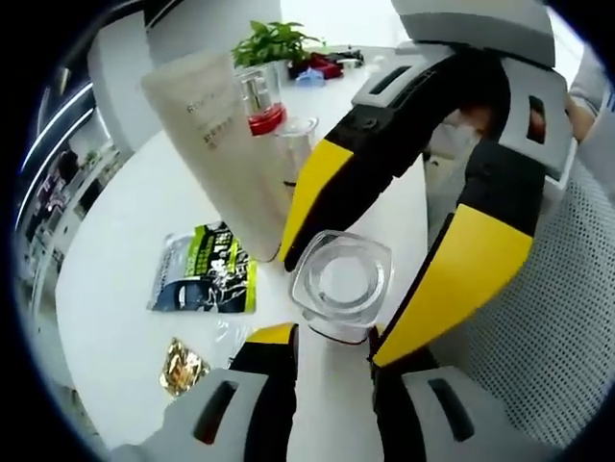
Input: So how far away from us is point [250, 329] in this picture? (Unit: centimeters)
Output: Depth: 16.1 cm.
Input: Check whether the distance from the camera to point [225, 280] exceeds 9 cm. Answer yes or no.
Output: Yes
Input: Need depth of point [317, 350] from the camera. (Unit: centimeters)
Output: The camera is 14.9 cm from point [317, 350].
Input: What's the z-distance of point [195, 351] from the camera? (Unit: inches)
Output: The depth is 5.8 in.
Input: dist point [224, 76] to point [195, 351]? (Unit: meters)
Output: Around 0.224 m, point to point.
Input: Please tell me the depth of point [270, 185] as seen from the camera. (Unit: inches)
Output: It's about 5.1 in away.
